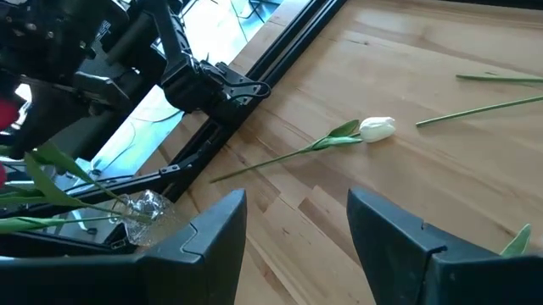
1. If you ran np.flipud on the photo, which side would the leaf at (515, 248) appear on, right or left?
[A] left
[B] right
B
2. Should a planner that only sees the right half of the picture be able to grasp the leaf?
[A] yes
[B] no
A
